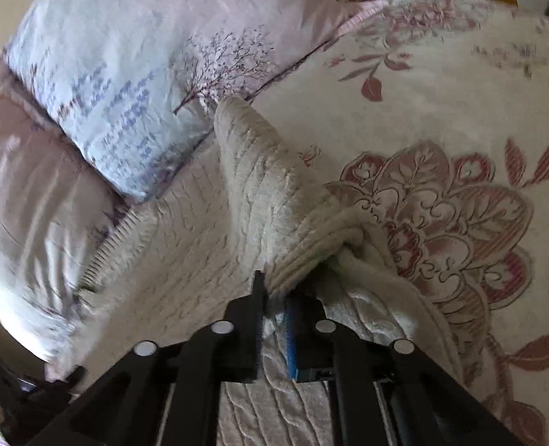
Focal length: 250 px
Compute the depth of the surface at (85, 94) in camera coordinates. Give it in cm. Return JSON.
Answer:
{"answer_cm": 20.5}
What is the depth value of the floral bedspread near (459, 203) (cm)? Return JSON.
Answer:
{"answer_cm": 9.4}
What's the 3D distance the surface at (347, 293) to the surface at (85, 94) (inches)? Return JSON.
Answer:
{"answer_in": 12.9}
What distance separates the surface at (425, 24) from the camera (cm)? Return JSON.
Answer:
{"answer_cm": 17.0}
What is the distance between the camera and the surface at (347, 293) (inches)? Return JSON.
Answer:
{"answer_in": 4.0}
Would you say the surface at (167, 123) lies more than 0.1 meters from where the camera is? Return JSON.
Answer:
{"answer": true}
